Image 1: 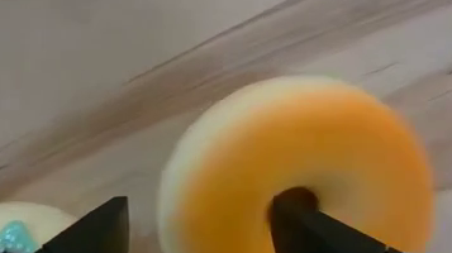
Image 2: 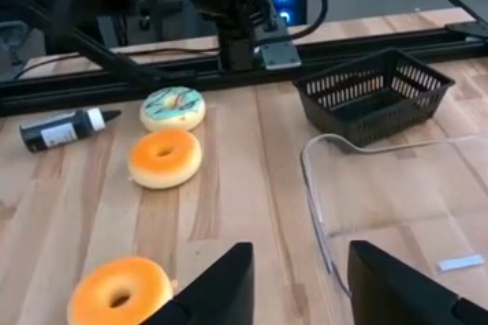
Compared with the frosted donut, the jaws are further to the right in the image.
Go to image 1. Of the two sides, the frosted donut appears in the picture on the right.
